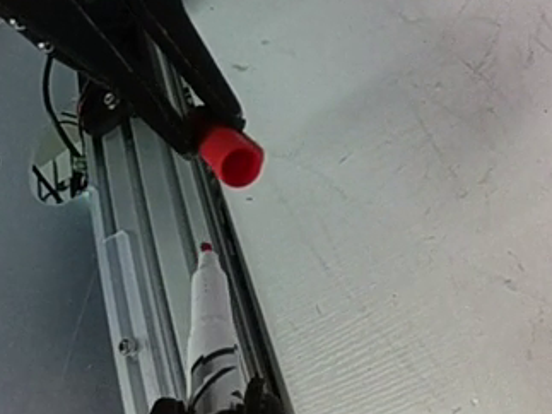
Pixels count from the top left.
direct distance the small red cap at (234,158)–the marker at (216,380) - 6 centimeters
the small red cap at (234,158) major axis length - 2 centimeters
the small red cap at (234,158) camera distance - 14 centimeters
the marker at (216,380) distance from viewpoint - 10 centimeters
